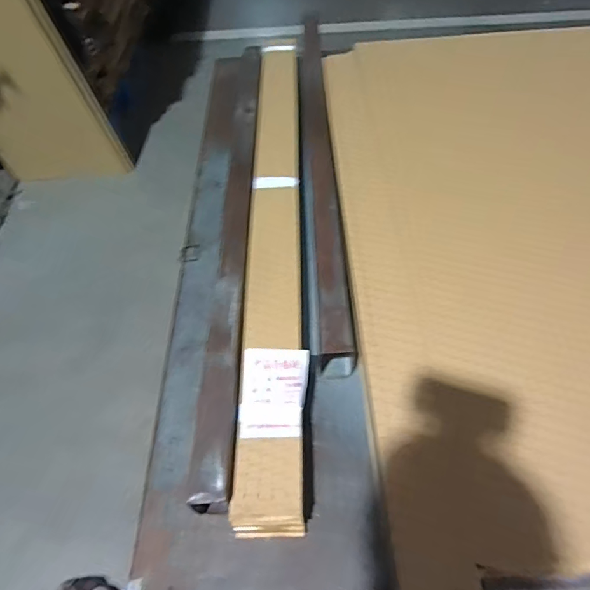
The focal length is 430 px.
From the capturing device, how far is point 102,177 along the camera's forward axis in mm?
2028

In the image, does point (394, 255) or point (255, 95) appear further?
point (255, 95)

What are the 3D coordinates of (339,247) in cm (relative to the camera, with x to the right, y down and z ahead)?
(6.3, -6.8, 62.4)

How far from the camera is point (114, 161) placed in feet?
6.720

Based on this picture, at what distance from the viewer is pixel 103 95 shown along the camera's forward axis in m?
2.055

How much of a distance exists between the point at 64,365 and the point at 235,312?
122.2 cm

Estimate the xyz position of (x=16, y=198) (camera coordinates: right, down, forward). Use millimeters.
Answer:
(-1286, -447, 2004)

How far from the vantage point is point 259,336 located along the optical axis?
55.7cm

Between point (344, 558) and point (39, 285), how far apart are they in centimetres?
168.3

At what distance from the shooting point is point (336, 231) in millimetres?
644

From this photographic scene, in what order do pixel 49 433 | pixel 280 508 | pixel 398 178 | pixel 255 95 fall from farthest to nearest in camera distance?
pixel 49 433 → pixel 255 95 → pixel 398 178 → pixel 280 508

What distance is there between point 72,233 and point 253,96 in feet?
4.416

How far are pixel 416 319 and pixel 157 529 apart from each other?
392mm

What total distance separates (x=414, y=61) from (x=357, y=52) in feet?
0.462

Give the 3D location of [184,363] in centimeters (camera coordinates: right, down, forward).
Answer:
(-15.4, 9.5, 60.6)

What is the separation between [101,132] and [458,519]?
2.173m

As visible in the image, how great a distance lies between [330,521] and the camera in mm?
488

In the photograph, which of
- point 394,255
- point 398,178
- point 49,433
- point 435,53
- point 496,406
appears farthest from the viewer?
point 49,433

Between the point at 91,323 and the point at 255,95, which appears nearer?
the point at 255,95

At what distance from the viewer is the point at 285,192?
71.3cm

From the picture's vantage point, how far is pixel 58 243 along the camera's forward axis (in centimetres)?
185.0

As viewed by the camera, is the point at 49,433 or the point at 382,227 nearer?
the point at 382,227

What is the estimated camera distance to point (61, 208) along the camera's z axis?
1952 millimetres
